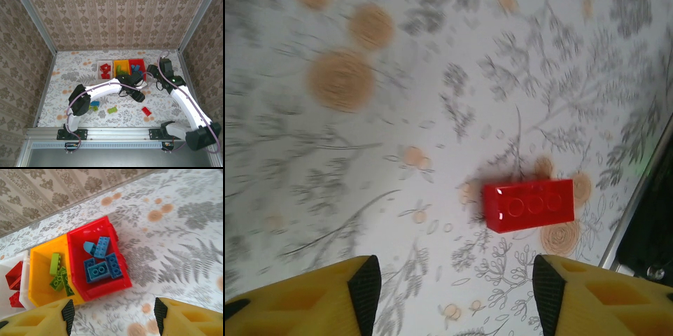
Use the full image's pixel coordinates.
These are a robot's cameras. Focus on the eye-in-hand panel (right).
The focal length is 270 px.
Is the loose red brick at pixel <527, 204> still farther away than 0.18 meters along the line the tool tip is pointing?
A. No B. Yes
A.
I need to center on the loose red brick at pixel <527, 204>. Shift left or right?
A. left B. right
B.
